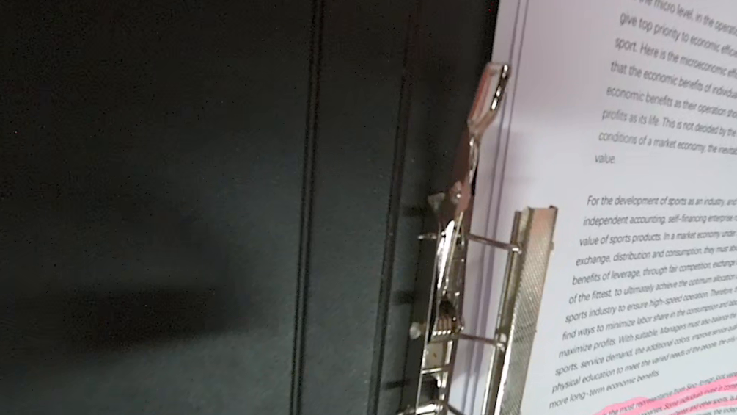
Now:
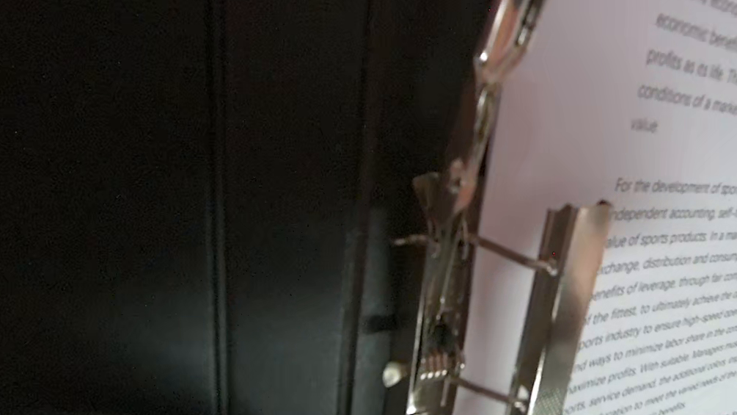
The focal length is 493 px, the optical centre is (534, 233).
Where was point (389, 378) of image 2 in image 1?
[413, 333]
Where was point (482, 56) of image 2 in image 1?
[471, 118]
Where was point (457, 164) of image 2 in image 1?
[458, 185]
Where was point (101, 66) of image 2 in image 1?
[251, 128]
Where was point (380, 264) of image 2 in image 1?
[406, 255]
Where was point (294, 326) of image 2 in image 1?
[347, 297]
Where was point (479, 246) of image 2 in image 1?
[470, 240]
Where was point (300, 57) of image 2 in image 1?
[360, 120]
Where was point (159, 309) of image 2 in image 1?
[266, 280]
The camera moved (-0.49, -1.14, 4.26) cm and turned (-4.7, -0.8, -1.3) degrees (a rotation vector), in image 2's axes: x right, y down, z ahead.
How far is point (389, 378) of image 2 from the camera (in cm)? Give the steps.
In image 1: (413, 333)
Lens distortion: small, but non-square pixels can throw off triangulation
Estimated depth ≈ 9.1 cm
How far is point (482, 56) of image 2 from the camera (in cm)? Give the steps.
In image 1: (471, 118)
Lens distortion: small, but non-square pixels can throw off triangulation
Estimated depth ≈ 7.0 cm
